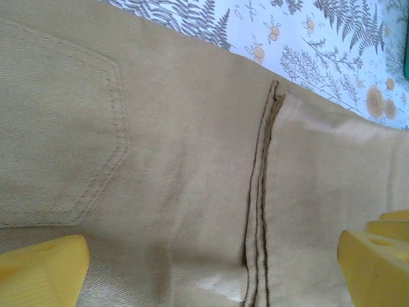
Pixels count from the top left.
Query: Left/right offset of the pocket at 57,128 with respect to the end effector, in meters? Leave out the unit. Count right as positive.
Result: -0.100
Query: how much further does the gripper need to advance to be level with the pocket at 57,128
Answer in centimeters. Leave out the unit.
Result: 8.3
